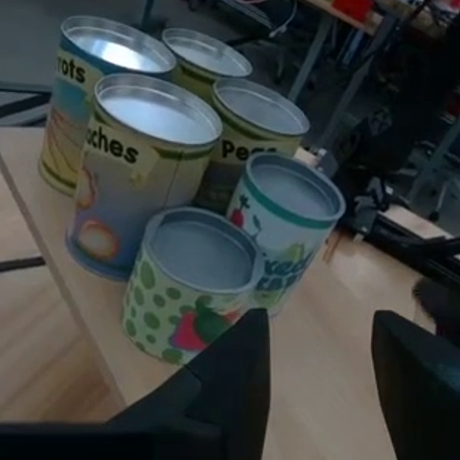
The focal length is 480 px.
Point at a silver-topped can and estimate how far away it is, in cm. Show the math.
Location: (288, 205)
Endpoints: (230, 204), (313, 255)
Size in the image = √((313 − 230)² + (255 − 204)²) = 97 px
True size ≈ 5.6 cm
Distance from the camera = focal length × true size / size in the image = 480 × 5.6 / 97 = 27.7 cm
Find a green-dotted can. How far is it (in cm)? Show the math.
Location: (199, 263)
Endpoints: (163, 358), (217, 215)
Size in the image = √((217 − 163)² + (358 − 215)²) = 153 px
True size ≈ 8.2 cm
Distance from the camera = focal length × true size / size in the image = 480 × 8.2 / 153 = 25.7 cm
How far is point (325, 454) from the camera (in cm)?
25.4
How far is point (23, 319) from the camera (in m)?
0.401
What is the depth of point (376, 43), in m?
2.377
